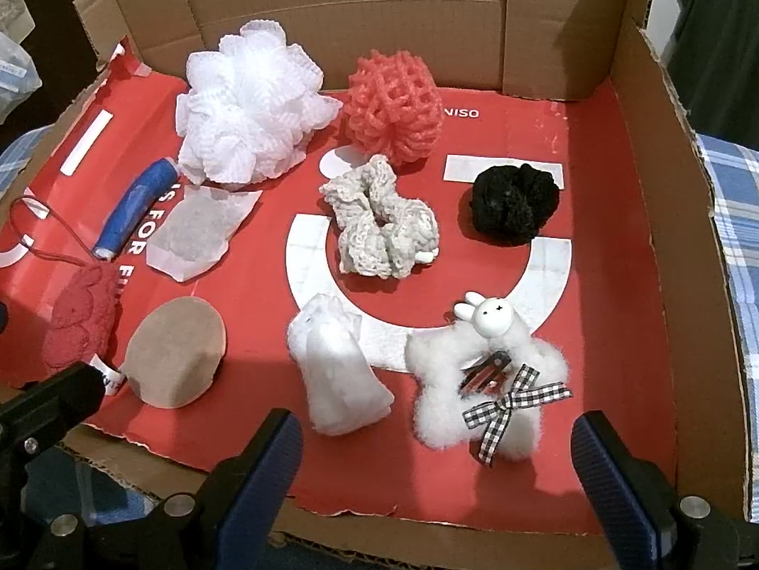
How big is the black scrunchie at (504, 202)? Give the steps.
Actual size: about 3.9 cm
Edges: (495, 242), (528, 164)
Size in the image = sqrt((528 - 495)^2 + (242 - 164)^2) = 85 px
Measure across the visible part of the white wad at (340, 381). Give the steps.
Actual size: about 5.2 cm
Edges: (307, 302), (360, 429)
Size in the image = sqrt((360 - 307)^2 + (429 - 302)^2) = 138 px
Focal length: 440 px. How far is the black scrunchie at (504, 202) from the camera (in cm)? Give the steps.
Depth = focal length * actual size / size in the image = 440 * 3.9 / 85 = 20.2 cm
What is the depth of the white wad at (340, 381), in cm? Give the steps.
Depth = focal length * actual size / size in the image = 440 * 5.2 / 138 = 16.6 cm
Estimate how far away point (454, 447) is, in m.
0.157
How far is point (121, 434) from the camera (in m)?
0.145
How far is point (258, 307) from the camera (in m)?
0.191
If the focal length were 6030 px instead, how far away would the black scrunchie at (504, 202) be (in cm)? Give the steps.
Depth = focal length * actual size / size in the image = 6030 * 3.9 / 85 = 276.7 cm
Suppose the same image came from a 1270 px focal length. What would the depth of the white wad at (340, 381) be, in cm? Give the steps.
Depth = focal length * actual size / size in the image = 1270 * 5.2 / 138 = 47.9 cm
